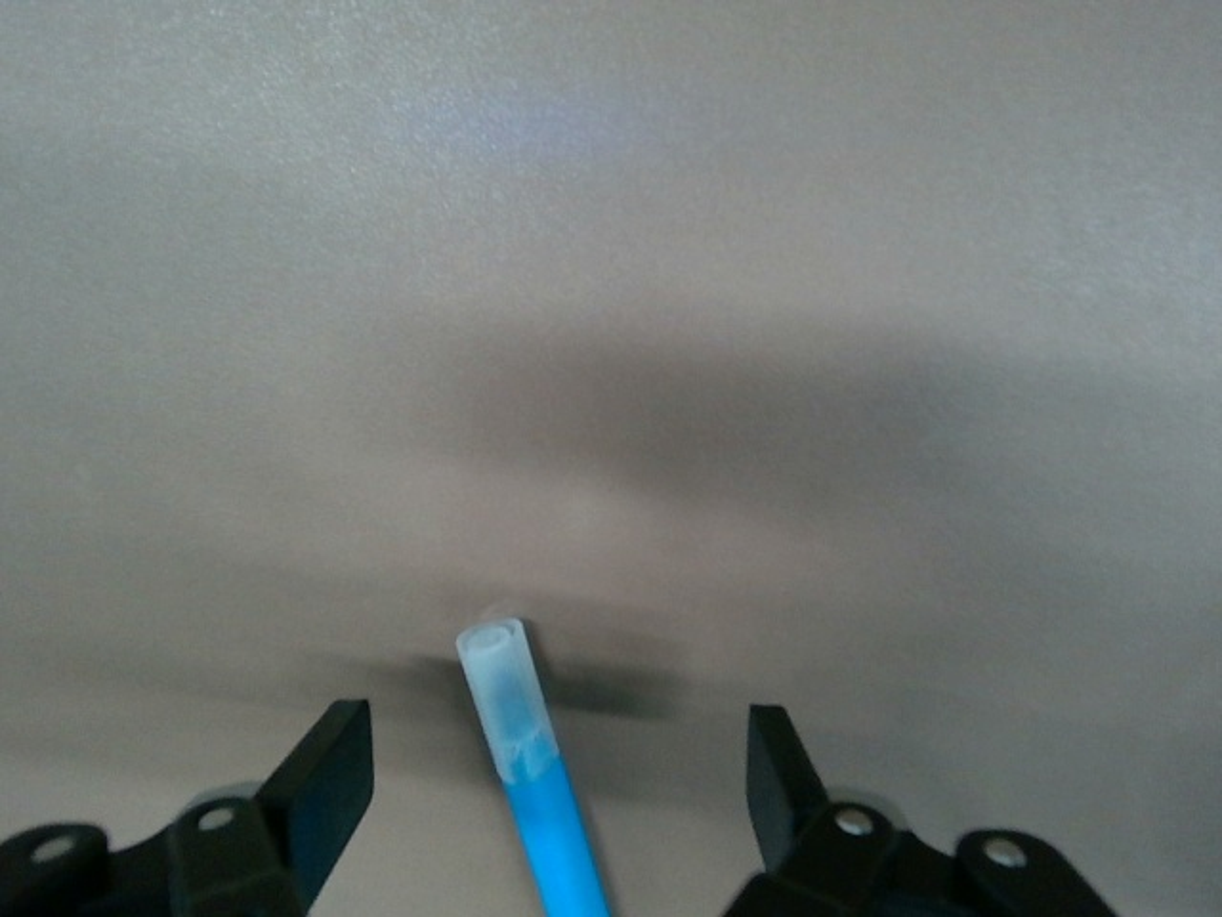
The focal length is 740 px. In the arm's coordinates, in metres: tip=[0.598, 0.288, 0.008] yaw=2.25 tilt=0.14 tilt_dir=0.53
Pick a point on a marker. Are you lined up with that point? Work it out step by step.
Marker: at (526, 761)
Where the gripper would land: (570, 704)
Offset right in the image: about -0.008 m
Offset up in the image: about -0.009 m
Image right, in the arm's axes = (cos(yaw), sin(yaw)) = (cos(2.25), sin(2.25)) = (-0.628, 0.778)
Image up, in the arm's axes = (-sin(yaw), cos(yaw)) = (-0.778, -0.628)
Move = offset right * image right + offset up * image up = -0.008 * (-0.628, 0.778) + (-0.009) * (-0.778, -0.628) = (0.012, -0.001) m
Target = tip + move = (0.598, 0.288) + (0.012, -0.001) = (0.610, 0.287) m
Length of the move = sqrt(0.012^2 + (-0.001)^2) = 0.012 m
Lined up (within 0.02 m)? 0.012 < 0.02, so yes
